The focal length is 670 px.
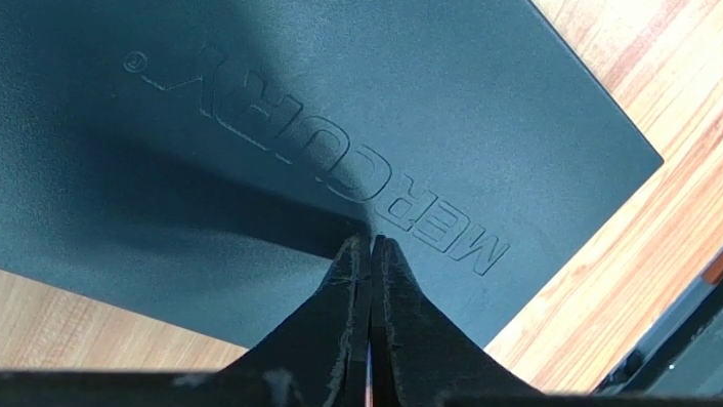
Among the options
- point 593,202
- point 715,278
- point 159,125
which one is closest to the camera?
point 159,125

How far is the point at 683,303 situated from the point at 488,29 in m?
0.218

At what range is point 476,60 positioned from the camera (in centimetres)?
13.5

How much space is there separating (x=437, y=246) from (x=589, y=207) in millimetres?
47

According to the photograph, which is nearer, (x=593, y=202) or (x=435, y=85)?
(x=435, y=85)

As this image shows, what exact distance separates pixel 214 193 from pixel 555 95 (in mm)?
79

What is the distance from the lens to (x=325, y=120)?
0.129 meters

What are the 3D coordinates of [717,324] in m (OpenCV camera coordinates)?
(0.169, 0.057, 0.314)

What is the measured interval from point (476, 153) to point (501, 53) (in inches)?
0.94

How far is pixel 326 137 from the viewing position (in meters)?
0.132

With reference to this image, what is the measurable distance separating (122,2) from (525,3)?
0.253 ft

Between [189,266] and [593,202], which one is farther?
[593,202]

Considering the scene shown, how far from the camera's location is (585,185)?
0.172m

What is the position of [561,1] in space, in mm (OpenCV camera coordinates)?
(51, -52, 167)

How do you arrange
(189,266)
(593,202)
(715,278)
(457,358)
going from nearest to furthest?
(457,358), (189,266), (593,202), (715,278)

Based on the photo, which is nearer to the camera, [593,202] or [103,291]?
[103,291]

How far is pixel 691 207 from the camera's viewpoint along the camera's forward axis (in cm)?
25.0

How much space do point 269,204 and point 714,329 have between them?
0.267 meters

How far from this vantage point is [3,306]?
0.152m

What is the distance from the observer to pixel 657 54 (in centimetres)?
19.4

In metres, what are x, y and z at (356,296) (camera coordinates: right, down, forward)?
(-0.001, 0.015, 0.109)

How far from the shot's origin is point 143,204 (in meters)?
0.124

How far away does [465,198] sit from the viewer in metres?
0.157
